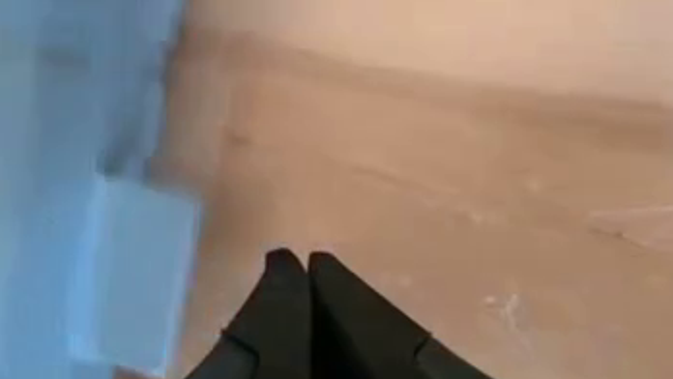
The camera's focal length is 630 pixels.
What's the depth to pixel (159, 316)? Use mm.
148
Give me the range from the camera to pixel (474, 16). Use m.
0.126
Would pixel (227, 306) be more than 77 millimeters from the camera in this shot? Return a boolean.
True
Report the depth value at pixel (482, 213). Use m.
0.126
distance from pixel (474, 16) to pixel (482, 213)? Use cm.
3.8
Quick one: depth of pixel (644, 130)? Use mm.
118
